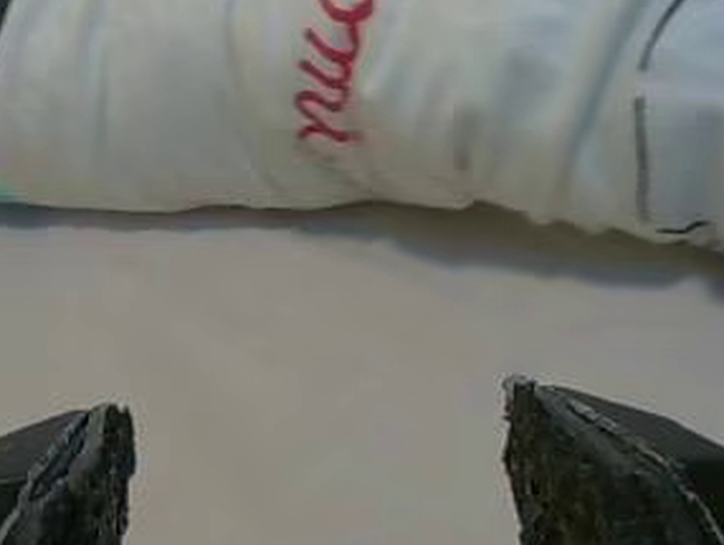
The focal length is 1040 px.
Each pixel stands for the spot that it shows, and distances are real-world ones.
Q: distance between pixel (x=77, y=269) and pixel (x=277, y=62)? Answer in a sentence.
Answer:
The Euclidean distance from pixel (x=77, y=269) to pixel (x=277, y=62) measures 13.9cm.
Q: distance between pixel (x=51, y=122) and pixel (x=110, y=87)? Answer in a sentence.
Answer:
The Euclidean distance from pixel (x=51, y=122) to pixel (x=110, y=87) measures 3.5cm.
Q: distance between pixel (x=537, y=490) and pixel (x=641, y=475)? Answer in a sentence.
Answer:
The Euclidean distance from pixel (x=537, y=490) to pixel (x=641, y=475) measures 2.7cm.
